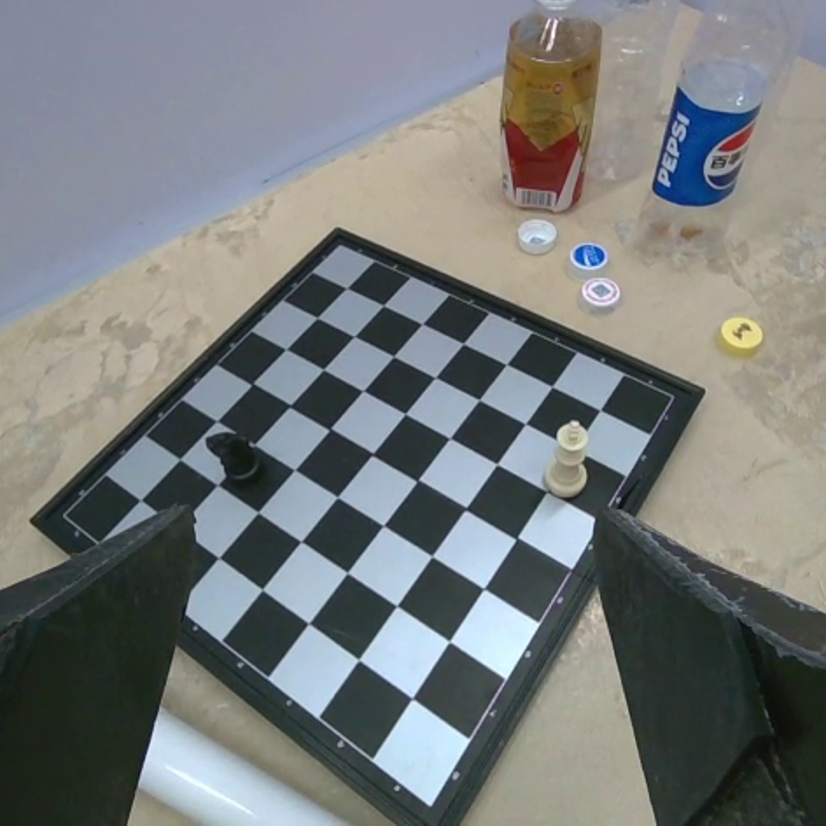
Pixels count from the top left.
With a forward move of 20 inches, do the fingertips end up beyond where they'd be level with the Pepsi bottle?
1: Yes
2: No
1
So in this frame, is the gripper off to the left or the right of the Pepsi bottle?
1: right
2: left
2
Would the gripper's fingertips pass the chessboard at <392, 588> on a forward move of 8 inches?
1: Yes
2: No
1
As the image shows it, is the Pepsi bottle left or right of the chessboard at <392, 588>?
1: right
2: left
1
If the chessboard at <392, 588> is your reference, is the Pepsi bottle up or down in this image?
1: down
2: up
2
